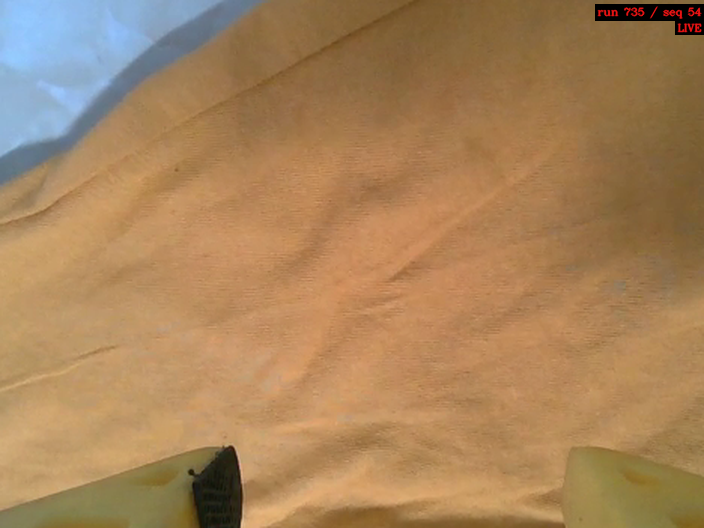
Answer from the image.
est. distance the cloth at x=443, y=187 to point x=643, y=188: 3.9 cm.
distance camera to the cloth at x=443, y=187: 12.2 cm.
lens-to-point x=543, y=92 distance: 10.7 cm.
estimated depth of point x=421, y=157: 12.1 cm.
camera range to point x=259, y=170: 13.8 cm.
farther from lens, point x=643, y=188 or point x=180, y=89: Point x=180, y=89.
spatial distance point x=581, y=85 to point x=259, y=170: 7.2 cm.
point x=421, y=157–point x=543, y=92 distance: 2.7 cm.
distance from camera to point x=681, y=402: 11.9 cm.
